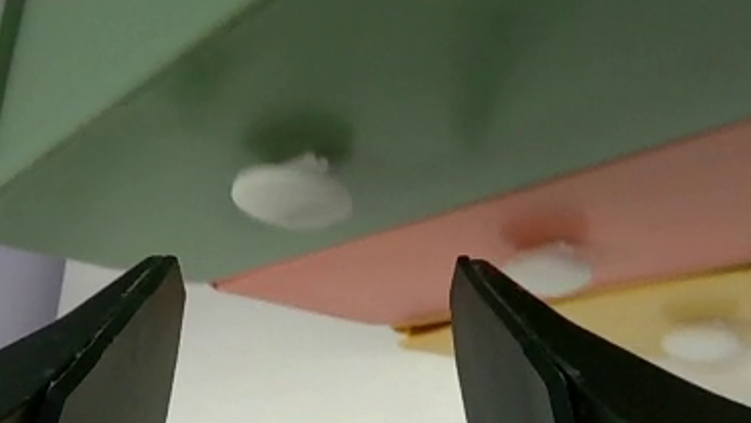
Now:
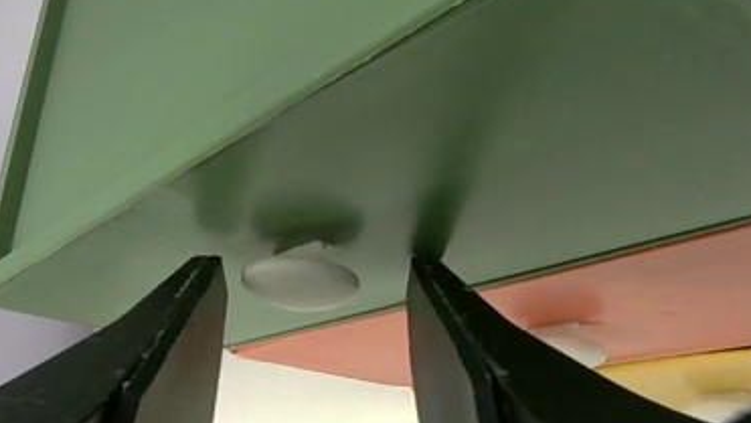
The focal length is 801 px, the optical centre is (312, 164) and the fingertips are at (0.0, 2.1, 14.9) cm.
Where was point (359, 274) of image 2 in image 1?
[352, 191]
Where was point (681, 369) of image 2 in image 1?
[660, 297]
